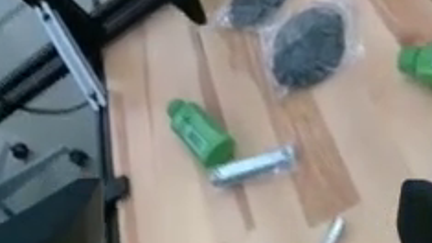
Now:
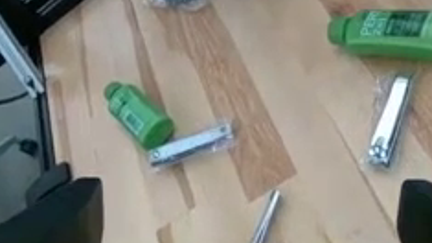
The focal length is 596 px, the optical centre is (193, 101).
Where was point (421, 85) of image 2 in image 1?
out of view
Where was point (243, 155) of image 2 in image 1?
[306, 180]
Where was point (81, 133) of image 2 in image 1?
[141, 148]
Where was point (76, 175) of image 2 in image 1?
[133, 189]
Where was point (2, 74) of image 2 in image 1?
[64, 85]
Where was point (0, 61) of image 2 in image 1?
[64, 72]
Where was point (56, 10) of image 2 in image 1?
[120, 25]
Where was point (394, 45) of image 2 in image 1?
out of view
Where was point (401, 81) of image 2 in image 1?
out of view
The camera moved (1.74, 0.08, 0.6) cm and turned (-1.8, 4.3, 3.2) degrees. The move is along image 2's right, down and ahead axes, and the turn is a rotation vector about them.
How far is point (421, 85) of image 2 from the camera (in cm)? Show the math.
In image 1: out of view, so can't triangulate
Depth by eye ≈ 43.9 cm
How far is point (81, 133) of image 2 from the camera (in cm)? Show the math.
In image 1: (141, 148)
Lens distortion: small
Corrected for the turn = (141, 148) rotated by (1.8, -4.3, -3.2) degrees = (98, 134)
Disparity in x = 98 − 81 = 17 px
Pixels from centre = 98 − 193 = -95 px
Depth = (focal length × move right − pixels from centre × move ahead) ÷ disparity = (596 × 1.74 − (-95) × 0.6) ÷ 17 = (1037.04 − (-57)) ÷ 17 = 1094.04 ÷ 17 = 64.4 cm
